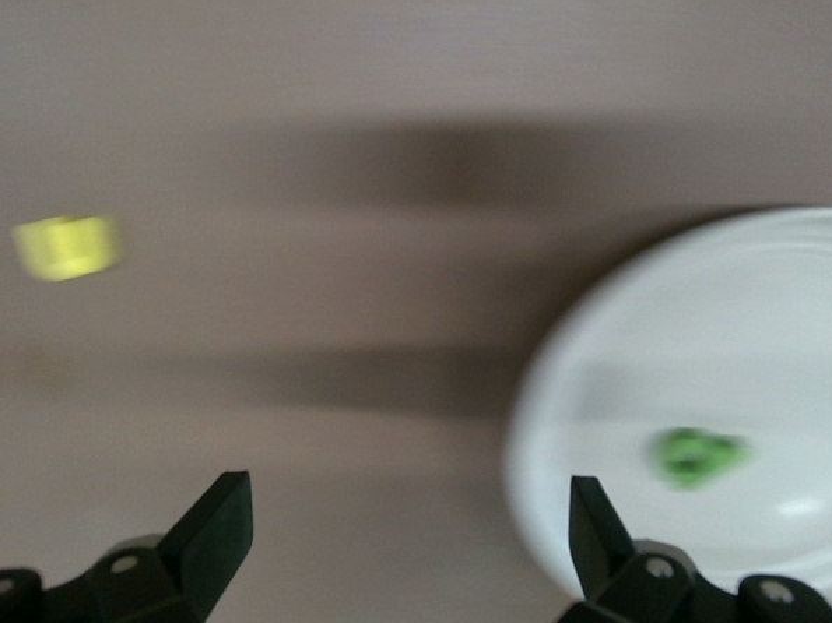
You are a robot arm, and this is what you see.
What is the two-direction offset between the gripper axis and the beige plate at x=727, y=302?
Go 4.6 inches to the right and 2.0 inches up.
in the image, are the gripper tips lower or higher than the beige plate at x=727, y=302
The gripper tips are lower in the image.
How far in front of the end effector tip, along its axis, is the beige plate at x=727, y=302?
I'd say 1.8 inches.
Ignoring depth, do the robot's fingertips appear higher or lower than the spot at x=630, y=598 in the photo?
In the photo, the robot's fingertips appear higher than the spot at x=630, y=598.
